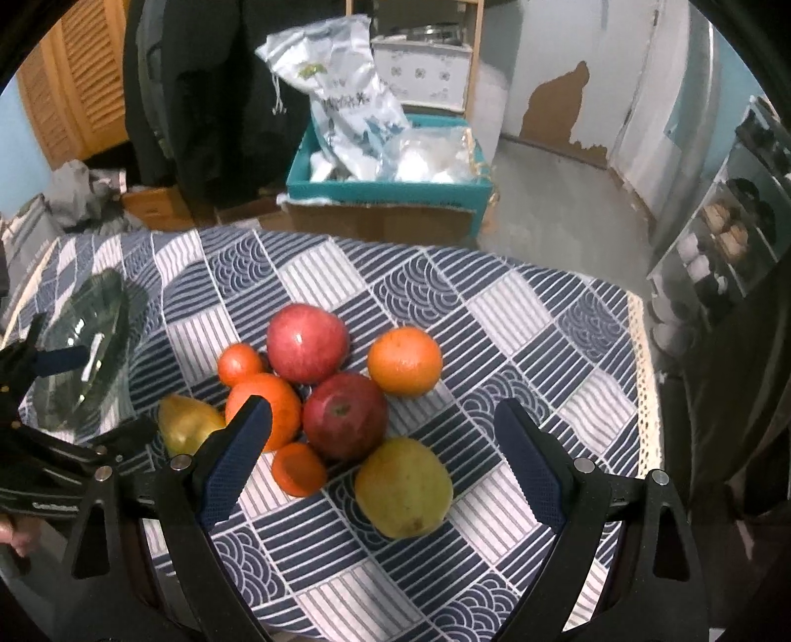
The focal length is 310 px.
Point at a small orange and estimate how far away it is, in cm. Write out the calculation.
Pixel: (405, 359)
Opposite edges: (367, 361), (442, 361)
Size in pixels = 442 - 367 = 75 px
Physical size: about 6.1 cm
Distance from the camera = focal length * physical size / size in pixels = 310 * 6.1 / 75 = 25.2 cm
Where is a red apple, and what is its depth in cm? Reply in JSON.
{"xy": [344, 415], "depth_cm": 21.3}
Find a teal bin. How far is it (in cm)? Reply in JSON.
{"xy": [470, 197], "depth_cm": 47.0}
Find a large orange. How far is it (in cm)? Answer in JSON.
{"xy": [286, 406], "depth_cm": 22.2}
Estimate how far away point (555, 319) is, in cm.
30.2
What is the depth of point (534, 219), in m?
0.964
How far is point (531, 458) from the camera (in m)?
0.080
